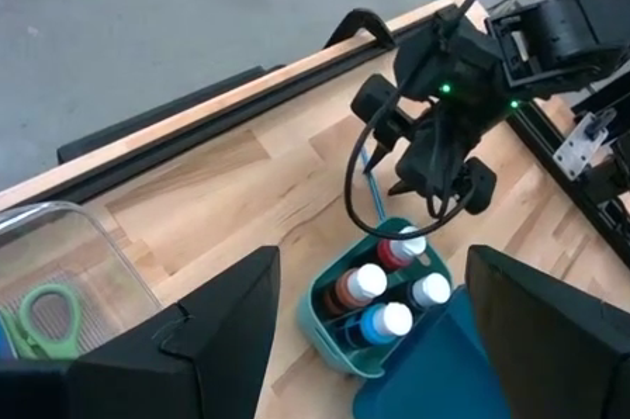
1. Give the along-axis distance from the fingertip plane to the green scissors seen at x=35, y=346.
17.5 cm
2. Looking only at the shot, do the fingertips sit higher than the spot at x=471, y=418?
yes
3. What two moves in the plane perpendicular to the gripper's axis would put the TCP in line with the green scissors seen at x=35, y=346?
23.2 cm to the left and 17.3 cm down
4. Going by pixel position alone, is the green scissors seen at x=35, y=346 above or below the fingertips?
below
